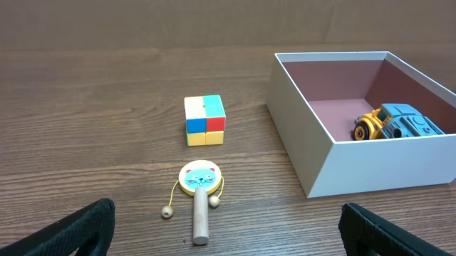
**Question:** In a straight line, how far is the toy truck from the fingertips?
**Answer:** 10.9 in.

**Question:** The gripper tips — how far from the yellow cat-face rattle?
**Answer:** 6.9 in.

